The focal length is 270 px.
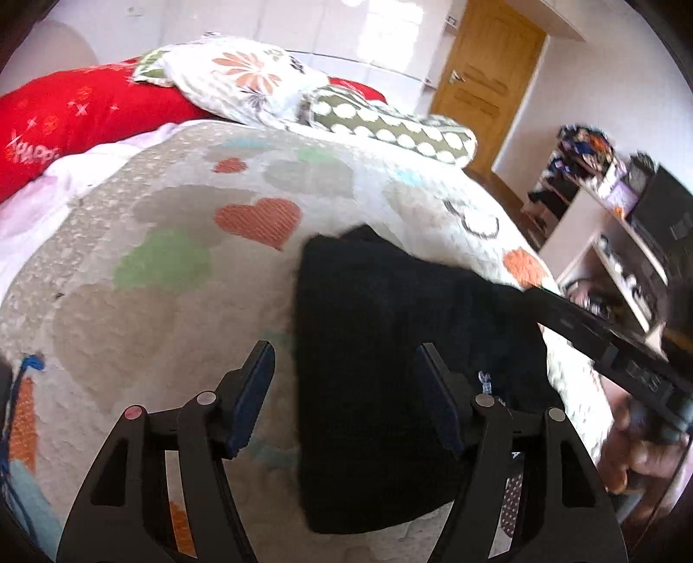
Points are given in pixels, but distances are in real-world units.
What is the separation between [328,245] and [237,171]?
8.04 inches

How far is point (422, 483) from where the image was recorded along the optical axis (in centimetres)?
10.3

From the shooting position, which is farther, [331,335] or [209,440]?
[331,335]

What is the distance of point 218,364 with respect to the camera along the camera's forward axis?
0.495ft

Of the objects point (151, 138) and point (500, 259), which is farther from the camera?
point (151, 138)

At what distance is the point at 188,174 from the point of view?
29.3 centimetres

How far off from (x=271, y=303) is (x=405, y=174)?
0.347 meters

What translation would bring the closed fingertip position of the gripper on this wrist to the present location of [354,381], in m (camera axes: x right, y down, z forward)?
(0.006, 0.020, 0.011)

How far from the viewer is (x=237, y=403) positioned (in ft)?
0.235

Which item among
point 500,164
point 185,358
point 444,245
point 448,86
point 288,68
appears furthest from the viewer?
point 500,164

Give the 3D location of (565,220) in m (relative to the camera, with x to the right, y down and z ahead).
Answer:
(1.342, -0.379, 1.169)

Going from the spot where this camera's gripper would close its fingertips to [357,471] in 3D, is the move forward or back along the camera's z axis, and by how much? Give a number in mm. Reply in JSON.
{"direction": "back", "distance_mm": 23}

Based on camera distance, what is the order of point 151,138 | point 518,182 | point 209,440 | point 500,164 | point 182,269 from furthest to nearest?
point 500,164
point 518,182
point 151,138
point 182,269
point 209,440

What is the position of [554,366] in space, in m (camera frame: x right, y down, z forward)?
(0.227, 0.090, 0.211)

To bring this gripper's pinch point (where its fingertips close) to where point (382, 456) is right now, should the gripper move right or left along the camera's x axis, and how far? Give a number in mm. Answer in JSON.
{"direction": "right", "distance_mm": 20}

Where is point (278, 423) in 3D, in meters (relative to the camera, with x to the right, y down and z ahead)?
(-0.037, 0.081, 0.136)

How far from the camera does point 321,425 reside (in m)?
0.126

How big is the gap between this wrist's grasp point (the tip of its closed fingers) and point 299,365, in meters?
0.036

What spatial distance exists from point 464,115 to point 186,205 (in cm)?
294.8

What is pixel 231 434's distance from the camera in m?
0.061

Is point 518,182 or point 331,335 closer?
point 331,335

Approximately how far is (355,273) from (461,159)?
0.537 metres

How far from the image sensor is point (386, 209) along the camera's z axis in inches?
13.03

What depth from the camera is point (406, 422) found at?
0.126 m

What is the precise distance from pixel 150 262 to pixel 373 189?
11.56 inches

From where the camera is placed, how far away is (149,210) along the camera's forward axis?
234 millimetres

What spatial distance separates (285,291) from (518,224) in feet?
7.619
